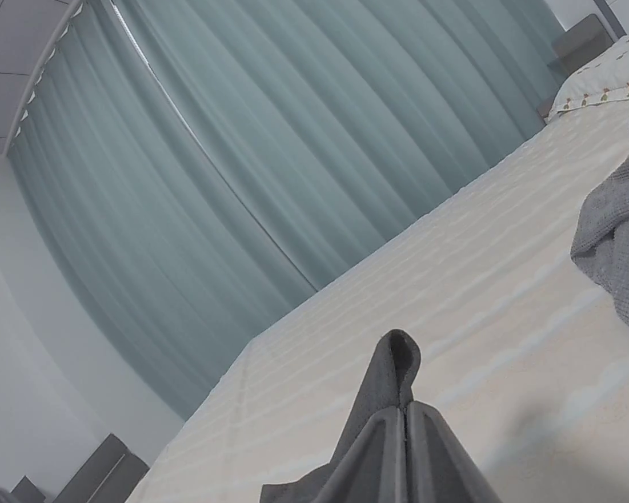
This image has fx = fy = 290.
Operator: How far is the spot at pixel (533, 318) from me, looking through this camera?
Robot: ~20.2 cm
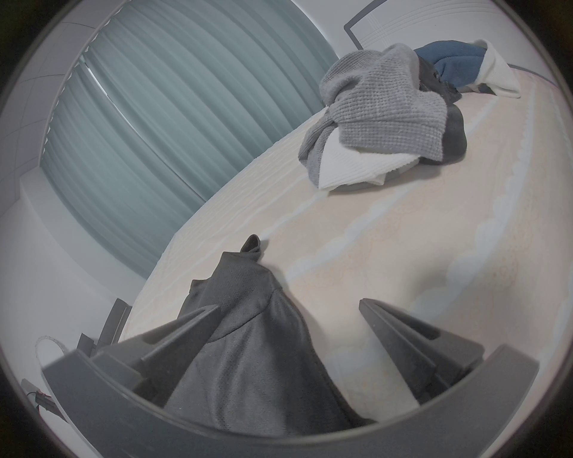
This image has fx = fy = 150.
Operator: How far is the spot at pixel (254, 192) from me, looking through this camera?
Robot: ~36.0 cm
